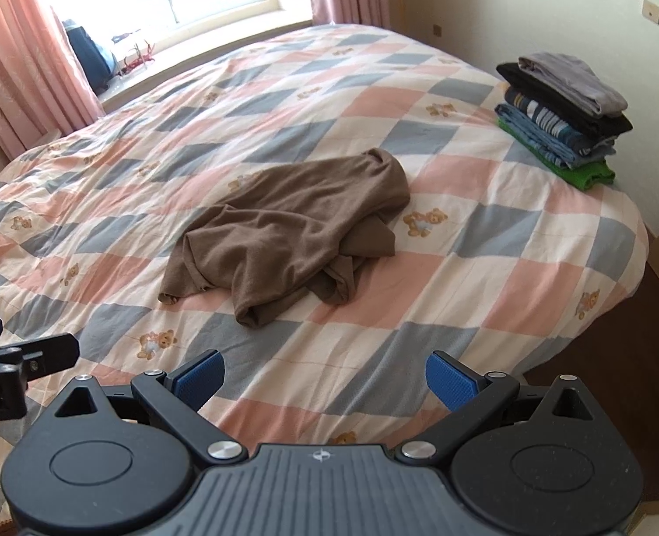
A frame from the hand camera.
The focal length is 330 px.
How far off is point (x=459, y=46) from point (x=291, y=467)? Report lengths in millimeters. approx. 2445 millimetres
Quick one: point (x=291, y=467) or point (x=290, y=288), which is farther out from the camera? point (x=290, y=288)
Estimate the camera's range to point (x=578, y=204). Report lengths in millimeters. approx. 511 millimetres
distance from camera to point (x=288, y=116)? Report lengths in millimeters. approx. 760 millimetres
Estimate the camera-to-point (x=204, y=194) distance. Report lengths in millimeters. approx. 652 millimetres
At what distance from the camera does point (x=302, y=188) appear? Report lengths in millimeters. approx. 577 millimetres
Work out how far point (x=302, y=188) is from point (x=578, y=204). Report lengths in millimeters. approx. 554 millimetres
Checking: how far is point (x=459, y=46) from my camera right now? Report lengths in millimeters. approx. 1724 millimetres
